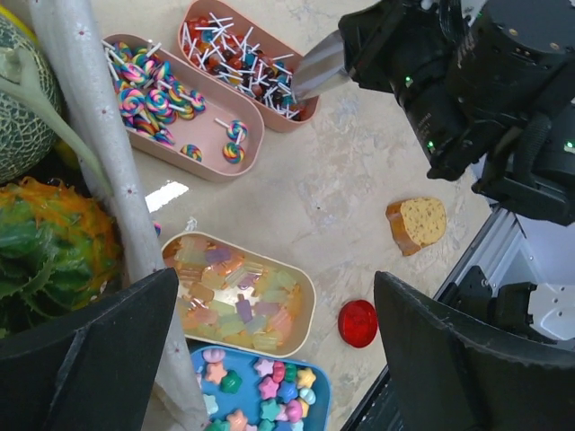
breadth of the bread slice ... 8 cm.
the red disc at pixel x=358, y=318–the bread slice at pixel x=418, y=220 distance ... 19 cm.
the bread slice distance from viewpoint ... 56 cm.
measured depth of the tray at pixel x=226, y=105 ... 42 cm.
